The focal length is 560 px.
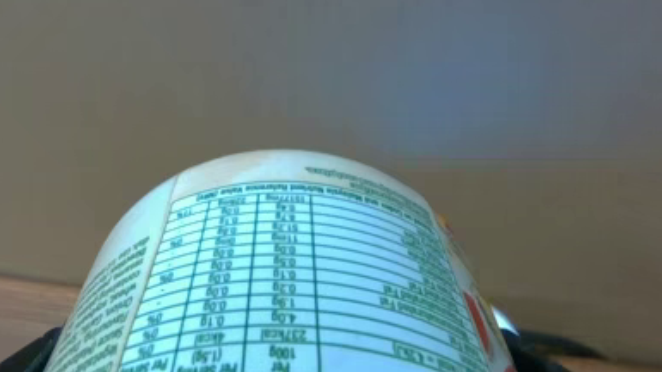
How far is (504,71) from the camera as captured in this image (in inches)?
8.15

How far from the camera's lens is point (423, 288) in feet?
0.240

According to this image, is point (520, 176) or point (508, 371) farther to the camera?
point (520, 176)

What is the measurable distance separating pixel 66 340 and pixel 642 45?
19.2 centimetres

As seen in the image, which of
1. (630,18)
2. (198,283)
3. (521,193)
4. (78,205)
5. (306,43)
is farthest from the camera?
(78,205)

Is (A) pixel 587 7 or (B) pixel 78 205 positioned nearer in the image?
(A) pixel 587 7

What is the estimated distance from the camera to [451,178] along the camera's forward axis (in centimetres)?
24.6

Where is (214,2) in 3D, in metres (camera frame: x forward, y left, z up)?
(0.216, 0.047, 0.073)

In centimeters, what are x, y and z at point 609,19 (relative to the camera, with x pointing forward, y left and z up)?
(18.6, -9.0, 5.4)

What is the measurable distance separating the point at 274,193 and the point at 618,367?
26.9 centimetres

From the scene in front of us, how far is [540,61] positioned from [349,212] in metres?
0.150

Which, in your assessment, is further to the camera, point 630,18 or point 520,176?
point 520,176

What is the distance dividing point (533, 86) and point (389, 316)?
16.7 centimetres

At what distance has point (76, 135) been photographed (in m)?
0.289

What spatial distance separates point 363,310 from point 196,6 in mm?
187

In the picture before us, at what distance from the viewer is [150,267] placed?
0.071 meters

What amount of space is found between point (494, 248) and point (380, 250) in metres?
0.205

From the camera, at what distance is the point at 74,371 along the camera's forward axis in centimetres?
6.3

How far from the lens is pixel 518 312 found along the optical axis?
0.291 metres

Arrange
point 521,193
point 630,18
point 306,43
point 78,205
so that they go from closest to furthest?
1. point 630,18
2. point 306,43
3. point 521,193
4. point 78,205

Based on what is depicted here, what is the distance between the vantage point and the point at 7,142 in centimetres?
30.8

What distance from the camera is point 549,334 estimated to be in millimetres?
296

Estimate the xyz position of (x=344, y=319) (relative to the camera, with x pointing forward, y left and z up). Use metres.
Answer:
(0.062, -0.001, -0.014)
